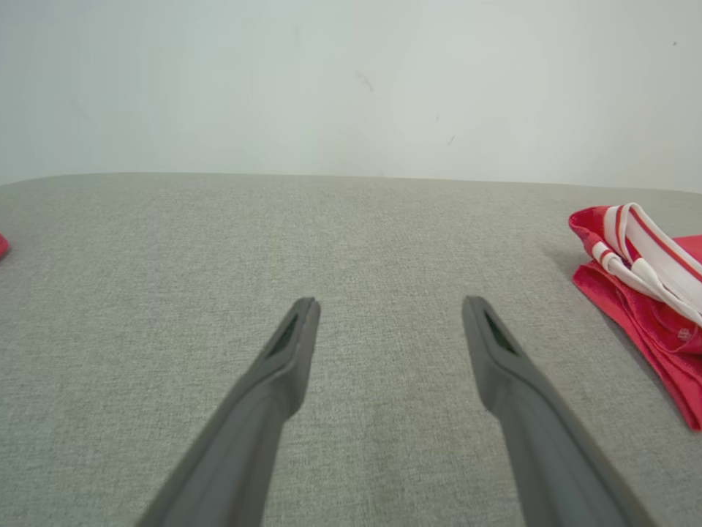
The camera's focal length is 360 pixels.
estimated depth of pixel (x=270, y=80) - 55.0 cm
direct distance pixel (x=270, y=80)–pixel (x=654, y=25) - 65.4 cm
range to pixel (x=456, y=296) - 24.2 cm
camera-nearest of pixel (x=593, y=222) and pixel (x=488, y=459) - pixel (x=488, y=459)
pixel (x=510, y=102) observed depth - 60.5 cm
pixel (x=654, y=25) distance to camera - 54.6 cm
